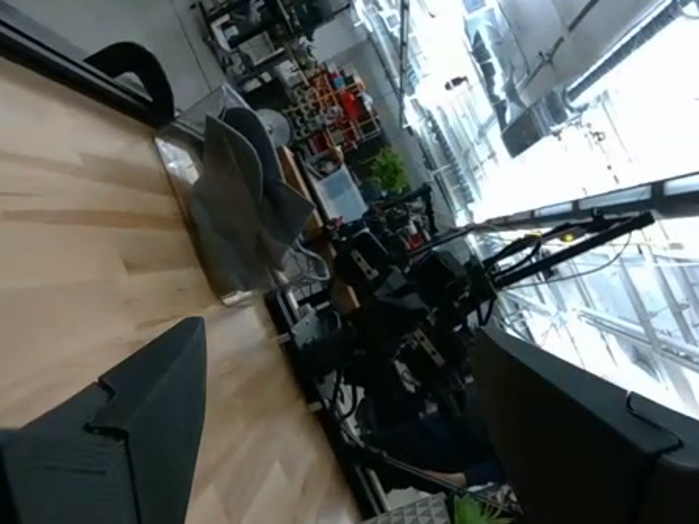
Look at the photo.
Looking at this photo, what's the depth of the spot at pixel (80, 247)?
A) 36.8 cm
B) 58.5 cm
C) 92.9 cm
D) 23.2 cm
A) 36.8 cm
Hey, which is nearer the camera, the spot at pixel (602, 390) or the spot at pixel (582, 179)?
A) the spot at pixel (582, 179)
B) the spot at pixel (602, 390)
B) the spot at pixel (602, 390)
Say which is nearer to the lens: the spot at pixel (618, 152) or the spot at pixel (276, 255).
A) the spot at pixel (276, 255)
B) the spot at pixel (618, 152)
A) the spot at pixel (276, 255)
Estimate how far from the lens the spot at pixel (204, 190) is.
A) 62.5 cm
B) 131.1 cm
A) 62.5 cm
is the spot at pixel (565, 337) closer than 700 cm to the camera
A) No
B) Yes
B) Yes
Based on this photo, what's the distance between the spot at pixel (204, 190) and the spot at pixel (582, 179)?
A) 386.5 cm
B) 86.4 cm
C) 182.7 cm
A) 386.5 cm
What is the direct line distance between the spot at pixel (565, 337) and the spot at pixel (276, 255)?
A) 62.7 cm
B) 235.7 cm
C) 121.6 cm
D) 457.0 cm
D) 457.0 cm
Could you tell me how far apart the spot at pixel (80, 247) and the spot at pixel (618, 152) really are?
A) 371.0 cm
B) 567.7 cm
A) 371.0 cm
